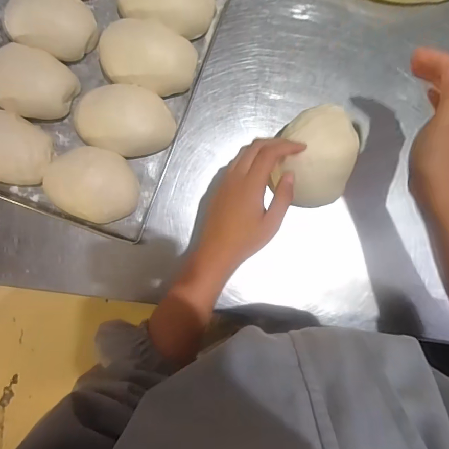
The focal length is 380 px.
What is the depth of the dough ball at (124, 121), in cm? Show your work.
Edge pixels: (73, 120), (175, 120)
Physical size ≈ 13.4 cm
Size in pixels = 175 - 73 = 102 px
Depth = focal length × physical size / size in pixels = 380 × 13.4 / 102 = 49.9 cm
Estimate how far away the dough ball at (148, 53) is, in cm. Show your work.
Edge pixels: (99, 57), (197, 57)
Physical size ≈ 13.1 cm
Size in pixels = 197 - 99 = 98 px
Depth = focal length × physical size / size in pixels = 380 × 13.1 / 98 = 50.8 cm
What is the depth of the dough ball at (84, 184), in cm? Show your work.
Edge pixels: (42, 185), (139, 185)
Physical size ≈ 12.6 cm
Size in pixels = 139 - 42 = 97 px
Depth = focal length × physical size / size in pixels = 380 × 12.6 / 97 = 49.4 cm
